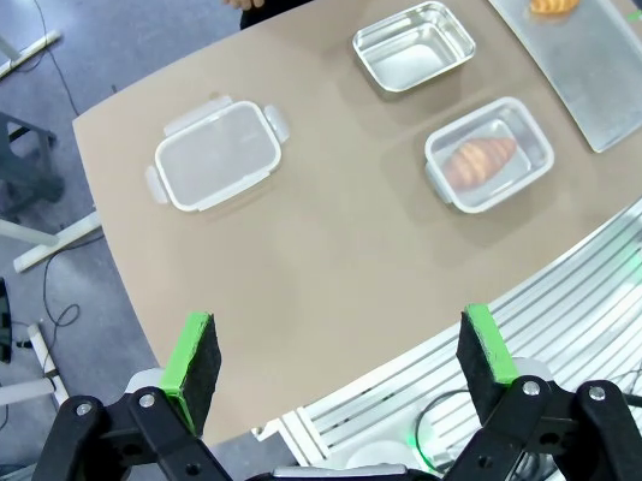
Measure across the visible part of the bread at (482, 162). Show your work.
True span ≈ 6.6 cm
Opposite edges: (465, 142), (492, 175)
Span in the image = sqrt((492 - 465)^2 + (175 - 142)^2) = 43 px
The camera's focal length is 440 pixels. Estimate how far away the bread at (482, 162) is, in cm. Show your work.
Depth = focal length * true span / span in the image = 440 * 6.6 / 43 = 67.5 cm
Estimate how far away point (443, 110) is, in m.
0.697
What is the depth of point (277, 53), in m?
0.711
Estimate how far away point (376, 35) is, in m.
0.696
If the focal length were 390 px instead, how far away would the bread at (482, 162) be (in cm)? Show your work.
Depth = focal length * true span / span in the image = 390 * 6.6 / 43 = 59.9 cm
